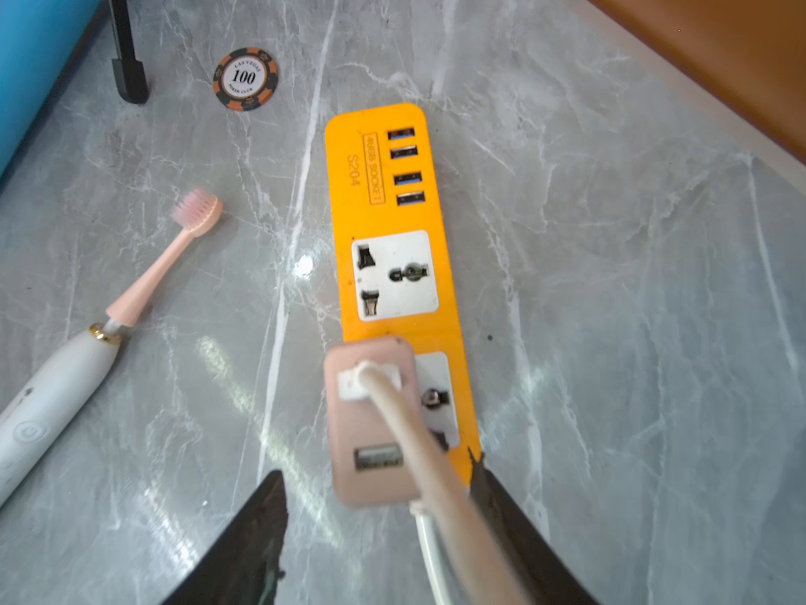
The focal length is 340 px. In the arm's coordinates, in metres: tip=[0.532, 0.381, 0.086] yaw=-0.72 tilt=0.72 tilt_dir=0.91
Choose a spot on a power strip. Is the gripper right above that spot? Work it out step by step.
Power strip: pixel (395, 280)
Spot straight below the gripper: (388, 448)
Offset right in the image ≈ 0.004 m
Offset up in the image ≈ 0.067 m
Image right, in the arm's axes = (cos(yaw), sin(yaw)) = (cos(-0.72), sin(-0.72)) = (0.752, -0.659)
Image up, in the arm's axes = (-sin(yaw), cos(yaw)) = (0.659, 0.752)
Move = offset right × image right + offset up × image up = 0.004 × (0.752, -0.659) + 0.067 × (0.659, 0.752) = (0.047, 0.048) m
Goal = tip + move = (0.532, 0.381) + (0.047, 0.048) = (0.579, 0.429) m
Distance to move = √(0.047² + 0.048²) = 0.067 m
Lined up (within 0.02 m)? 0.067 ≥ 0.02, so no
